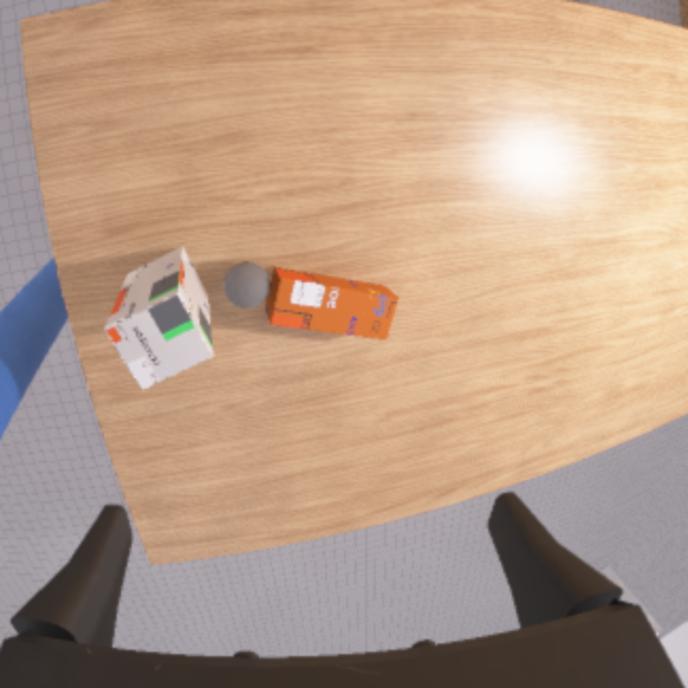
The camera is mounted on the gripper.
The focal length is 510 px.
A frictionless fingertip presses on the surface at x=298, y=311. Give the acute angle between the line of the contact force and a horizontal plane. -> approx. 90°
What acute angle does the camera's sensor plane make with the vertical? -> approx. 61°
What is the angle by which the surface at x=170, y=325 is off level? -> approx. 0°
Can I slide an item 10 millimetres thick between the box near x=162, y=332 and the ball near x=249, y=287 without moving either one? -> yes
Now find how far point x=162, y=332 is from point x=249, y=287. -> approx. 110 millimetres
